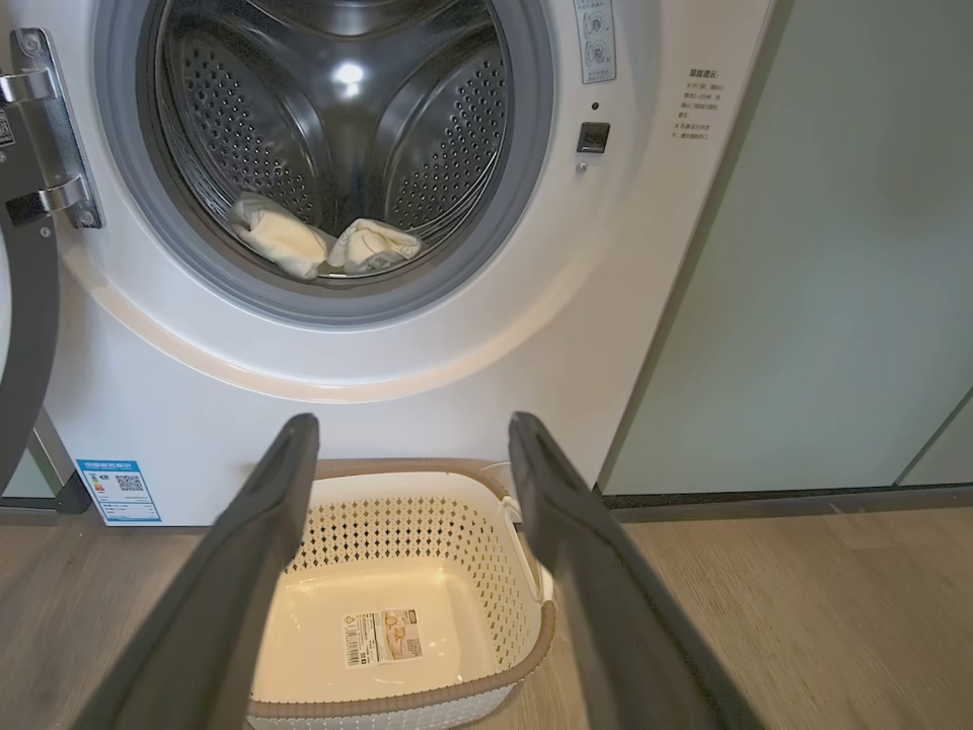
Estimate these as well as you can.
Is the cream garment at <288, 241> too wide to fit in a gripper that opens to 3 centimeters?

yep

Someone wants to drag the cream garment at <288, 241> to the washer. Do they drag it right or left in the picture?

right

